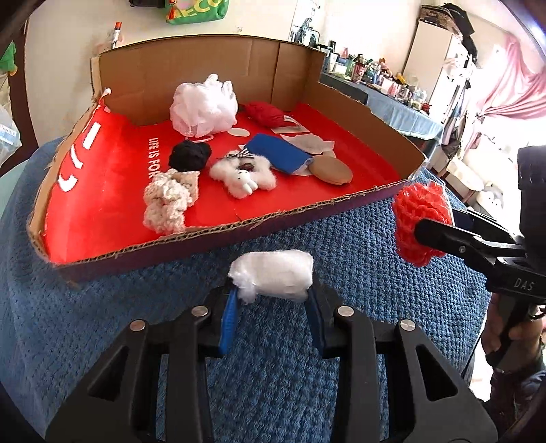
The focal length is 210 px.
- how about the white wad at (271, 274), is it farther than 0.04 m from the camera
Yes or no?
- yes
- Please estimate how far the surface at (341, 110) lies from the surface at (311, 95). Answer in m.
- Roughly 0.083 m.
- Tell me the distance from the viewpoint to the surface at (287, 312). Answer in m.
- It's roughly 0.128 m from the lens.
- What's the as-the-crow-flies distance from the surface at (375, 93) to the white wad at (271, 274)? Answer in m.
- My estimate is 1.266 m.
- Give me the direct distance from the surface at (303, 174) to the surface at (336, 359). Answer in m.
- I'd say 0.182 m.
- Please determine whether the surface at (341, 110) is closer to the camera than the surface at (303, 174). Yes or no?
- no
